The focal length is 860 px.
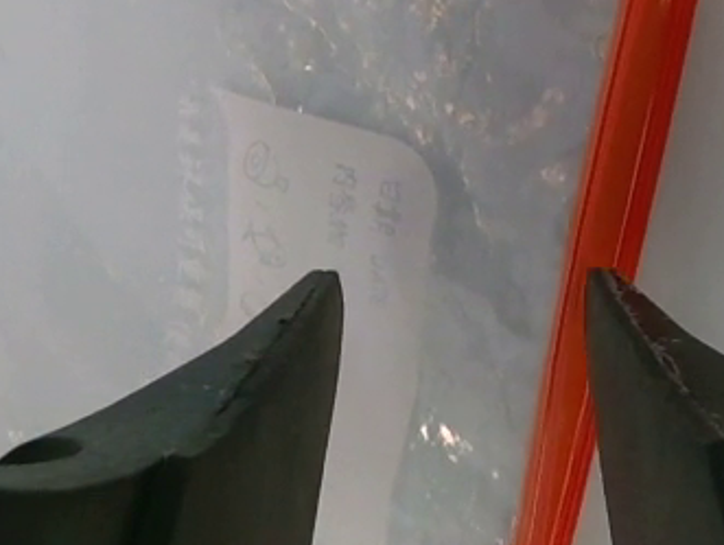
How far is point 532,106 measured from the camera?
154mm

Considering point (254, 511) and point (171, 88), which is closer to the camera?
point (254, 511)

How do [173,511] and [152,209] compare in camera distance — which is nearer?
[173,511]

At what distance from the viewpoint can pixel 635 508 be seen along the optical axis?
4.27 inches

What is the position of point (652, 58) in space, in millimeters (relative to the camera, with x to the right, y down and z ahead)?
(48, -36, 135)

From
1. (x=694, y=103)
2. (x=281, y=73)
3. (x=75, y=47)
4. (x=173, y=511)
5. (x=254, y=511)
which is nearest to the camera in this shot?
(x=173, y=511)

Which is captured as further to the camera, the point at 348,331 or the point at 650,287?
the point at 348,331

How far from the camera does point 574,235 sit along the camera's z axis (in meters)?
0.157

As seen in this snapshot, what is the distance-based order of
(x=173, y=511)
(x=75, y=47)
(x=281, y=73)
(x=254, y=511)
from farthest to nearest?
(x=75, y=47), (x=281, y=73), (x=254, y=511), (x=173, y=511)

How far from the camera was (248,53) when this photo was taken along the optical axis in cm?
18.4

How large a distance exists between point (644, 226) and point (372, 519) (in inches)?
4.01

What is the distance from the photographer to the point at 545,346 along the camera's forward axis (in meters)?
0.169

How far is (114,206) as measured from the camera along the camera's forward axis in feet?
0.730

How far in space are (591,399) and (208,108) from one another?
10.5 cm

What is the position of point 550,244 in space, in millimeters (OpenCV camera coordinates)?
(36, -6, 161)

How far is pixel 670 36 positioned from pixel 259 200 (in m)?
0.100

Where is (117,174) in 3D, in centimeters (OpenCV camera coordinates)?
(-6.0, -2.5, 21.8)

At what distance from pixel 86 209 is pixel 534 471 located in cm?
13.1

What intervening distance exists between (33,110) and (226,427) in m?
0.169

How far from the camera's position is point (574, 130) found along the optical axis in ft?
0.495

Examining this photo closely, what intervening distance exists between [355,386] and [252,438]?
0.108 meters

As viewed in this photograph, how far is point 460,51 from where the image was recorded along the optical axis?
0.518 ft

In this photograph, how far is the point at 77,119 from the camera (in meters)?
0.219
